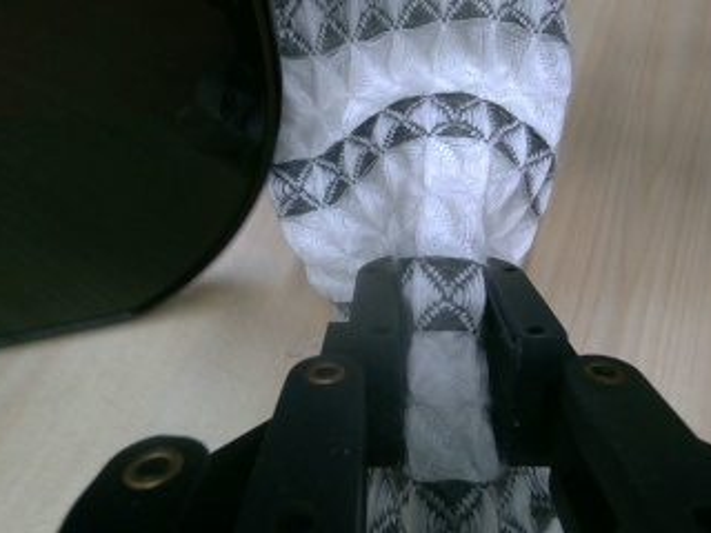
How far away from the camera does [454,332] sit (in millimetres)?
81

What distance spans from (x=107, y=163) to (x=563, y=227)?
14.3cm

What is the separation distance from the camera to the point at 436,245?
0.085 meters

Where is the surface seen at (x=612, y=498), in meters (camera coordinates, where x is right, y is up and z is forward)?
(0.028, -0.026, 0.051)

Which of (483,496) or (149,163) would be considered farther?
(149,163)

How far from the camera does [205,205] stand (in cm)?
11.5

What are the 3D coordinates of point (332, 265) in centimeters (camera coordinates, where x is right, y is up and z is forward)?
(-0.5, 0.0, 10.7)

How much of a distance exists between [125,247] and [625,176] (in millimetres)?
176

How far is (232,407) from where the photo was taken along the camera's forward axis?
0.448 ft

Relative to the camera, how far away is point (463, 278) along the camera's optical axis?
0.083 meters

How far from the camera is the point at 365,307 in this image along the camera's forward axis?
82 millimetres

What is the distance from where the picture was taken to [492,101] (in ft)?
0.315

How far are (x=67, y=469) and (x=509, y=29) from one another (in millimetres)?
148

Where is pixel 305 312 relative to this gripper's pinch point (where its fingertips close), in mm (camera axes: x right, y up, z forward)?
(-33, -6, 37)

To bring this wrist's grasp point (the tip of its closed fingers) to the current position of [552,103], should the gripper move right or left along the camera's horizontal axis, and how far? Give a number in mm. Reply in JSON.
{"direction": "right", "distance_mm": 24}

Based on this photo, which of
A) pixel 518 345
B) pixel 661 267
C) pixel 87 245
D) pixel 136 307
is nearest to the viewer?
pixel 518 345

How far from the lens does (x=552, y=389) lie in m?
0.072

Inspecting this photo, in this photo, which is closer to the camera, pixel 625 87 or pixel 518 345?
pixel 518 345

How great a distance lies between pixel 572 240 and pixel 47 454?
17.1 cm

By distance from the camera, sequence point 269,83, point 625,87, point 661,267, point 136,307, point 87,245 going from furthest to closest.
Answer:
1. point 625,87
2. point 661,267
3. point 136,307
4. point 87,245
5. point 269,83

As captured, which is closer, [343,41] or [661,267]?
[343,41]

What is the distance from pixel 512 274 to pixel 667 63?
19.3 centimetres

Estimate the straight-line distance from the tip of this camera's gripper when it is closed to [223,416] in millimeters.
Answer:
68

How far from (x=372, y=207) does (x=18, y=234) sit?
76 millimetres

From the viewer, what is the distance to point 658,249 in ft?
0.559

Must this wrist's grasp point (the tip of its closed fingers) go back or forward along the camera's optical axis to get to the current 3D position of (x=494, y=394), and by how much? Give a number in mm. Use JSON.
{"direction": "back", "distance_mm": 32}

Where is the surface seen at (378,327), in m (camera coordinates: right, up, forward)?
(0.004, -0.010, 0.076)
